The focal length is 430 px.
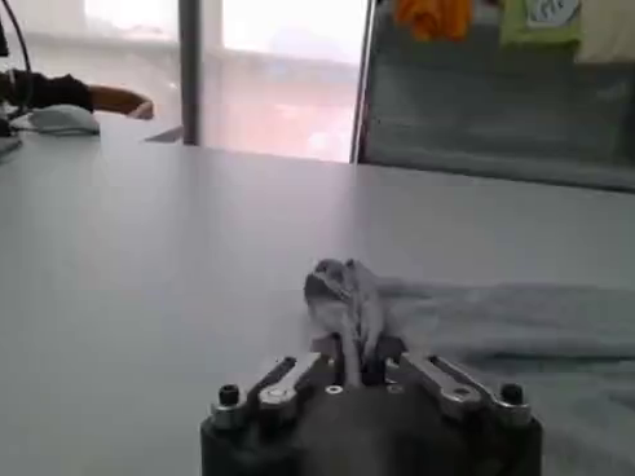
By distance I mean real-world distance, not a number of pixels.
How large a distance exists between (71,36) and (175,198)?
68.75 inches

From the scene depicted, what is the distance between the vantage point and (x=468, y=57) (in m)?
1.405

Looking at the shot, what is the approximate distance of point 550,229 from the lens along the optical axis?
1.467ft

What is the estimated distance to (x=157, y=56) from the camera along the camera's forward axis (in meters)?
1.748

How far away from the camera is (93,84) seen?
181.5cm

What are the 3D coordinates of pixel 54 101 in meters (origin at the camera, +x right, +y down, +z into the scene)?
(-0.936, -0.487, 1.550)

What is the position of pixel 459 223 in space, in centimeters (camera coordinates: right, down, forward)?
(14.9, -1.5, 44.0)

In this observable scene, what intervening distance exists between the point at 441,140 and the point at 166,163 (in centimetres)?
98.9

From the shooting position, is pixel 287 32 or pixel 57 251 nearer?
pixel 57 251

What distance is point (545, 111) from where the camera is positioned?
144.6 centimetres

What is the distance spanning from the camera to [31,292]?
0.257 meters

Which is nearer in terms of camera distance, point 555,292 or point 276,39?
point 555,292

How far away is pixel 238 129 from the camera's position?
1795 mm

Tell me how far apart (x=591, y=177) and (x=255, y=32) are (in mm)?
1277

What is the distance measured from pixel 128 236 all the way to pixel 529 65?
1474mm

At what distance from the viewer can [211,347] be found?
8.83 inches

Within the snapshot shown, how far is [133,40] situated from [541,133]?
5.261ft

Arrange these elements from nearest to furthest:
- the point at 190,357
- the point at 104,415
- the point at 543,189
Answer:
the point at 104,415
the point at 190,357
the point at 543,189

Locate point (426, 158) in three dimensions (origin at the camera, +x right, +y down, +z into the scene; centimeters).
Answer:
(29.7, -21.7, 115.8)

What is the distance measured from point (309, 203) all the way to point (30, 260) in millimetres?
255

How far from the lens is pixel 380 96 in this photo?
1475mm

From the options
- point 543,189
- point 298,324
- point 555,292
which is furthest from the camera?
point 543,189
